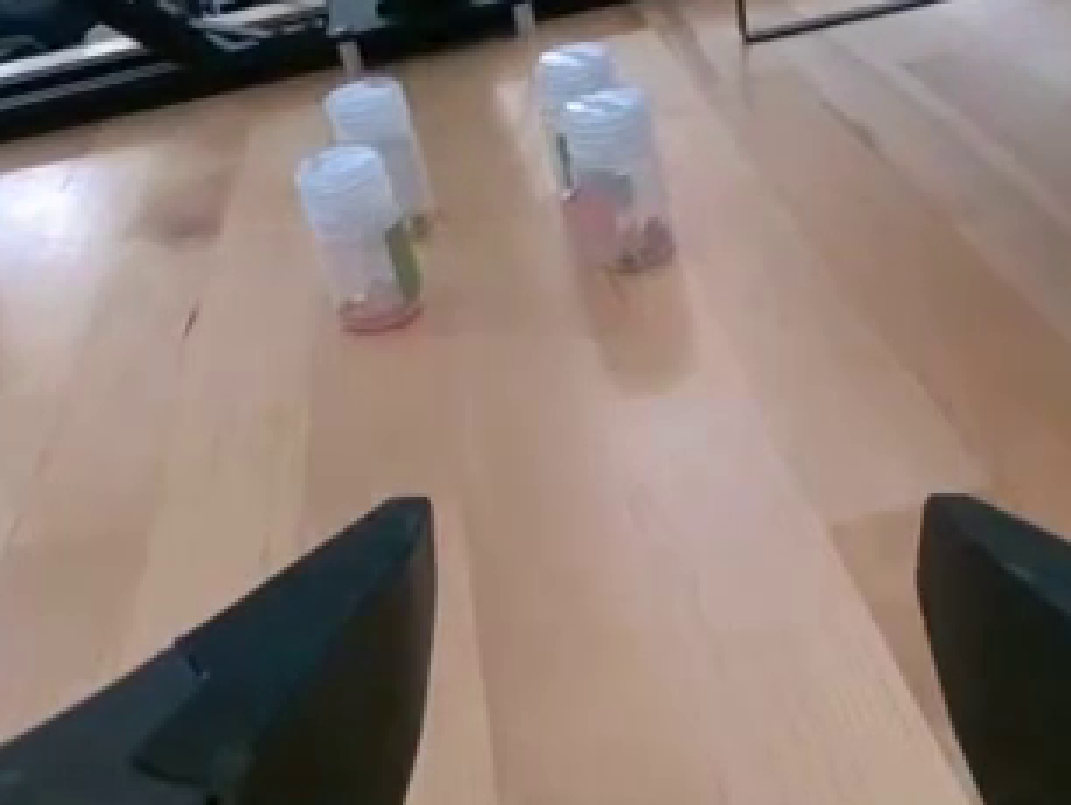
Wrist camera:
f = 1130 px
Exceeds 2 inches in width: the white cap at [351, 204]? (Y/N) N
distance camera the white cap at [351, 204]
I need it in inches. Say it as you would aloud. Sixteen inches
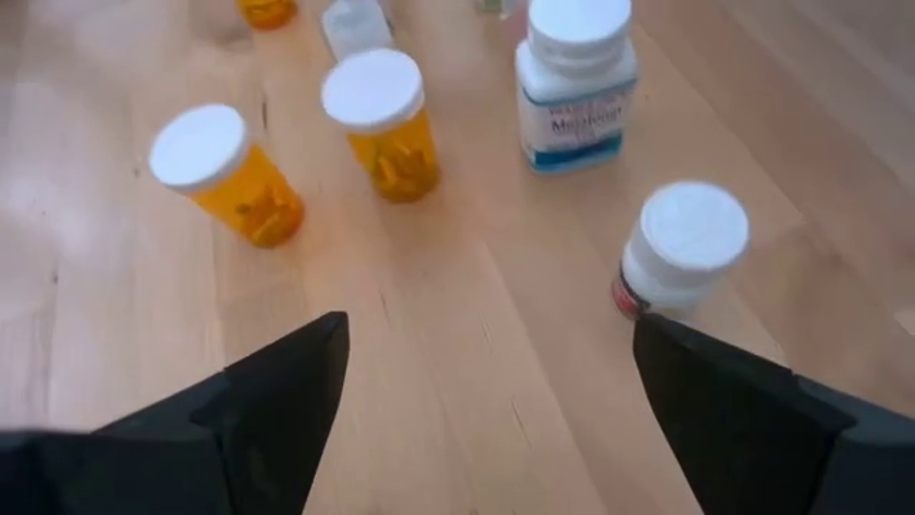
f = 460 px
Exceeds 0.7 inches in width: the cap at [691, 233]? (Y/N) Y
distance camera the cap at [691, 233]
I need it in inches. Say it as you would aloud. Six inches
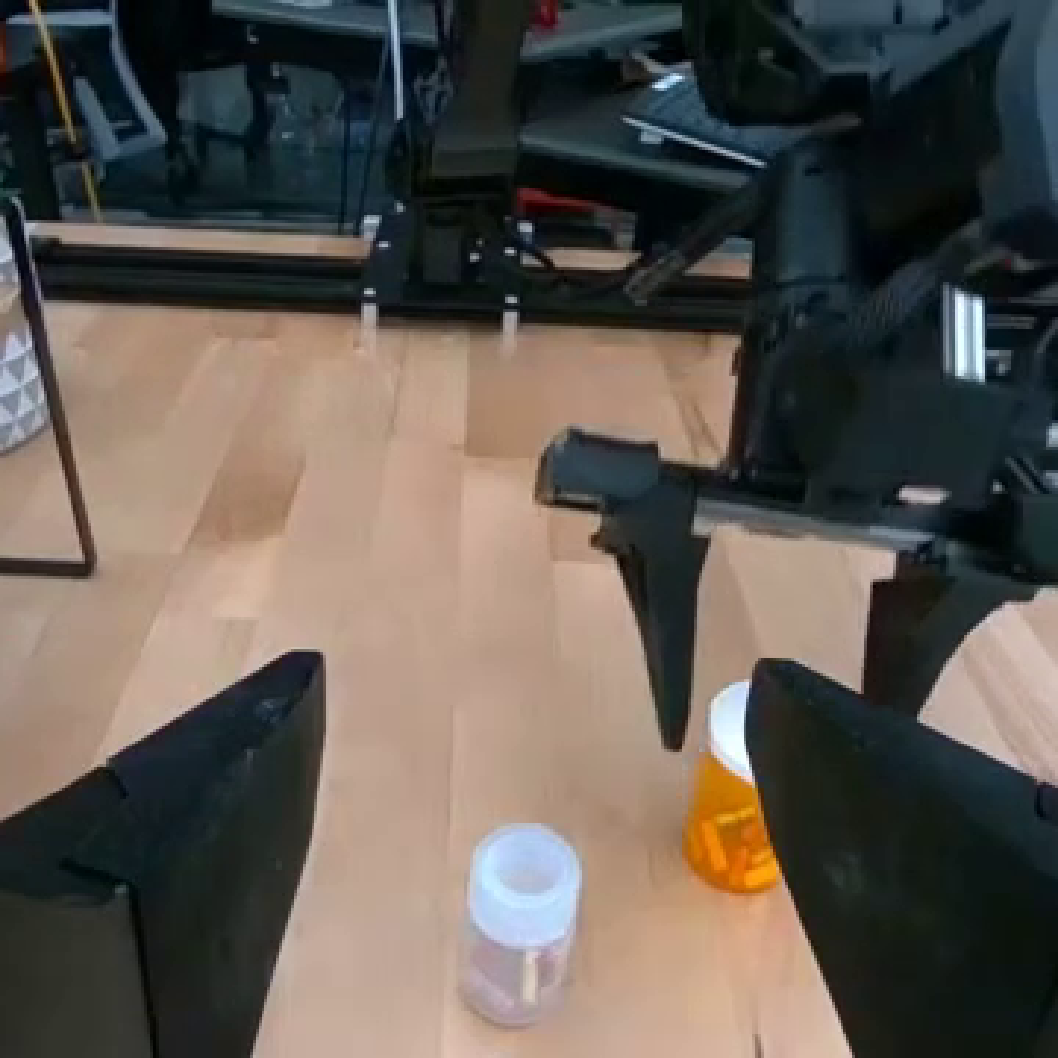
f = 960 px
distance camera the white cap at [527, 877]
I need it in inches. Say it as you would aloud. Eleven inches
